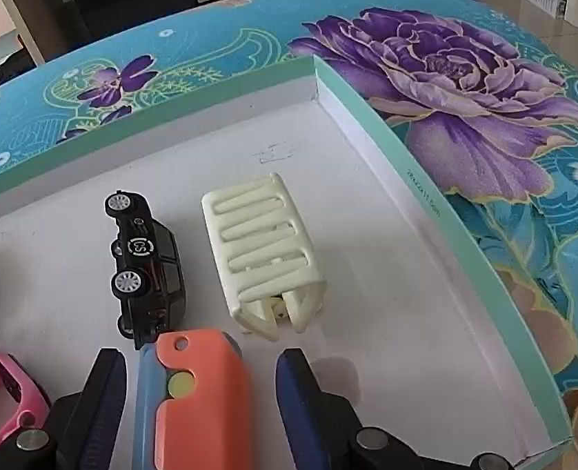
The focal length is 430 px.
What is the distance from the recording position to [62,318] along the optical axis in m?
0.179

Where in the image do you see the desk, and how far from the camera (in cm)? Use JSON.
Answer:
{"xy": [441, 67], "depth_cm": 26.4}

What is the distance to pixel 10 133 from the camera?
281 millimetres

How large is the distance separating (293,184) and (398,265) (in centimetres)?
6.9

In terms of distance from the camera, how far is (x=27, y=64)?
3.422ft

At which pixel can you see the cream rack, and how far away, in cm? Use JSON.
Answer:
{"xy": [265, 243], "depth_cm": 13.6}

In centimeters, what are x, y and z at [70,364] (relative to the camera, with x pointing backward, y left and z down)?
(-16.4, 9.6, 5.8)

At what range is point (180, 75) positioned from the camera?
0.955 ft

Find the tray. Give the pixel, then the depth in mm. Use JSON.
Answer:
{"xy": [427, 192], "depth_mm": 172}

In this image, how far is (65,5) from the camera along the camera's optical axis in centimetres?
118.0

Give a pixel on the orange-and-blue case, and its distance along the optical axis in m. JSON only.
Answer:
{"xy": [199, 440], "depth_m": 0.123}

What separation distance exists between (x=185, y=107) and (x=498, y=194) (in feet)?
0.584

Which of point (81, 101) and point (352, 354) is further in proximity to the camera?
point (81, 101)

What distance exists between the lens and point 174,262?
6.56 inches

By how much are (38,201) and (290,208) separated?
7.03 inches

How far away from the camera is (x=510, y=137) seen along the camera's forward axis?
219mm

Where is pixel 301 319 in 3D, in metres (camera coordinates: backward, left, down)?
(-0.137, -0.005, 0.028)

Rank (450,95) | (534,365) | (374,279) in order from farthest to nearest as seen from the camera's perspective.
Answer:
(450,95), (374,279), (534,365)

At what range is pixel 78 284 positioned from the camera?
0.191 m

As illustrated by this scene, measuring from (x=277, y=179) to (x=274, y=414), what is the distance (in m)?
0.086

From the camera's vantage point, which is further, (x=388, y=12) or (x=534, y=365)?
(x=388, y=12)
